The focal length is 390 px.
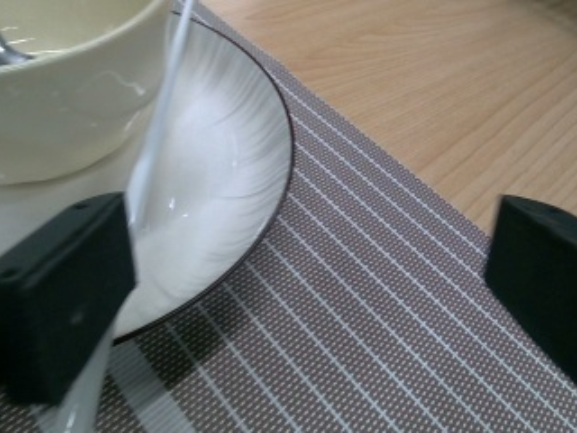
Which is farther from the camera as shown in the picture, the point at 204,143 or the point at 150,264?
the point at 204,143

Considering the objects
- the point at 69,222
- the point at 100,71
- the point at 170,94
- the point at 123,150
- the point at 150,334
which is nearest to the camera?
the point at 69,222

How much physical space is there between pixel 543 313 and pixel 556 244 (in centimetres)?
1.4

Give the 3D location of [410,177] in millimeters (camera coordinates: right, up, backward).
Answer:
(62, 20, -202)

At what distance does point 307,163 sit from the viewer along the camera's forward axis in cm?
19.5

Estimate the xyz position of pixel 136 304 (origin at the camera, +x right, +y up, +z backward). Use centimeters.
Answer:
(-5.1, -2.9, -12.9)

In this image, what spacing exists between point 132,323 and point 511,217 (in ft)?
0.339

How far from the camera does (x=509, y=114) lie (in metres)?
0.250

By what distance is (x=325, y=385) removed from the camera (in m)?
0.136

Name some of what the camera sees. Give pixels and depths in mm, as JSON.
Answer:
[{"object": "white utensil", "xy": [154, 143], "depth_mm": 179}]

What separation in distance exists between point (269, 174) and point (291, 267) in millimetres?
39

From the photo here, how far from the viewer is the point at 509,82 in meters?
0.273

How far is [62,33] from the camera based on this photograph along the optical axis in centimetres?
16.6

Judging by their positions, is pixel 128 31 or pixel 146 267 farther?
pixel 146 267

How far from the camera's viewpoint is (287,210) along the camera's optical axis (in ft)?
0.580

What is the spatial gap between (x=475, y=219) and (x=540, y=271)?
123 millimetres

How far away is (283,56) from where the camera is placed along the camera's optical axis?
9.70 inches

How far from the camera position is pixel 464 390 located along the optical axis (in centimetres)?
14.2
